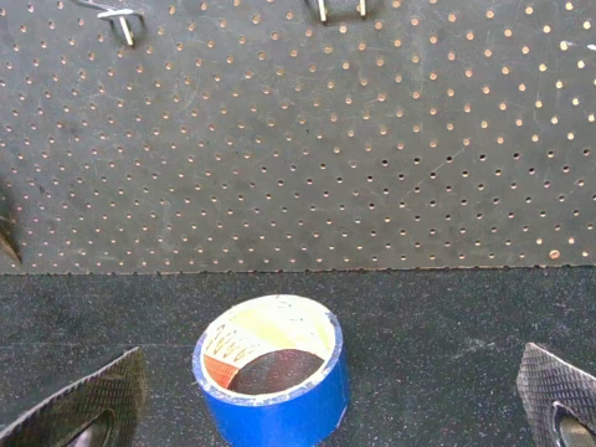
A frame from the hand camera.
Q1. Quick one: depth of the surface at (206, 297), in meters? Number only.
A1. 0.380

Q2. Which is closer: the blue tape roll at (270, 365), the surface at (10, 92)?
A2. blue tape roll at (270, 365)

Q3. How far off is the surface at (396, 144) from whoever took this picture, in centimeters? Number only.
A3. 31.7

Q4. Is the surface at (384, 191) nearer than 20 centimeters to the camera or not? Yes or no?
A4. no

